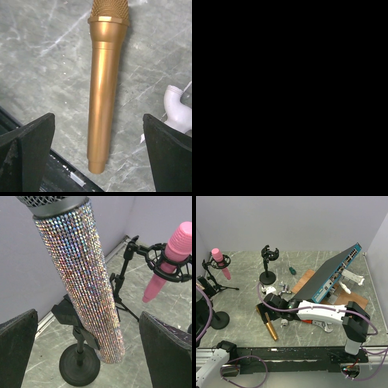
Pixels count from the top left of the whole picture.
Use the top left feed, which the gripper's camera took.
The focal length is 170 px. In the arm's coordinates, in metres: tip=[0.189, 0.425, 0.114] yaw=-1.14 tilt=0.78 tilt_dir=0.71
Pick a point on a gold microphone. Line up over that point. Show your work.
Gold microphone: pixel (104, 88)
Spot straight below the gripper: (120, 99)
Offset right in the picture: about -0.012 m
Offset up in the picture: about 0.019 m
Picture right, in the arm's axes = (cos(yaw), sin(yaw)) = (cos(-1.14), sin(-1.14)) = (0.418, -0.909)
Picture up, in the arm's axes = (-sin(yaw), cos(yaw)) = (0.909, 0.418)
Move = offset right * picture right + offset up * picture up = -0.012 * (0.418, -0.909) + 0.019 * (0.909, 0.418) = (0.012, 0.019) m
Goal = tip + move = (0.189, 0.425) + (0.012, 0.019) = (0.201, 0.444) m
Length of the move = sqrt(0.012^2 + 0.019^2) = 0.022 m
Lined up before moving (within 0.02 m)? 0.022 >= 0.02, so no
